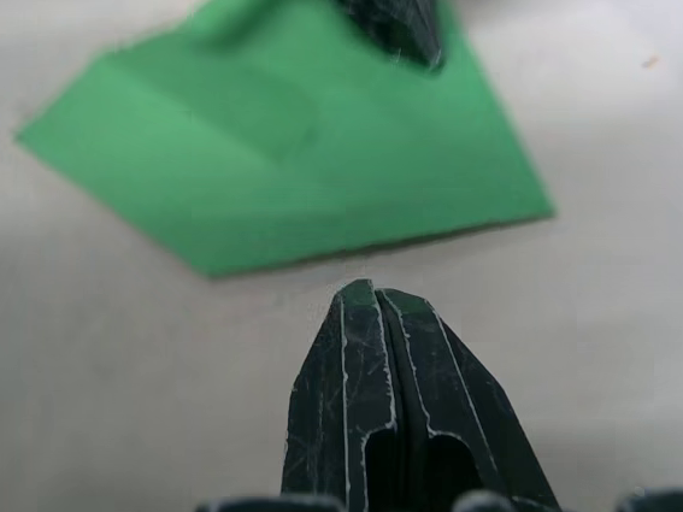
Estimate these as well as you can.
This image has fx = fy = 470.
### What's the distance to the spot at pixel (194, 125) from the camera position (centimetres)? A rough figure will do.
It's 15 centimetres away.

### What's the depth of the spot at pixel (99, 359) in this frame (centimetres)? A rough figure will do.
12 centimetres, roughly.

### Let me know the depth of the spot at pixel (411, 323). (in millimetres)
I'd estimate 75 millimetres.

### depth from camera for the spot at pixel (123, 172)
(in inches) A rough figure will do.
Estimated at 6 inches.

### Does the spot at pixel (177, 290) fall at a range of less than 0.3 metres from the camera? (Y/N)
Y

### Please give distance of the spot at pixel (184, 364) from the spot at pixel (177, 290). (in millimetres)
I get 21 millimetres.

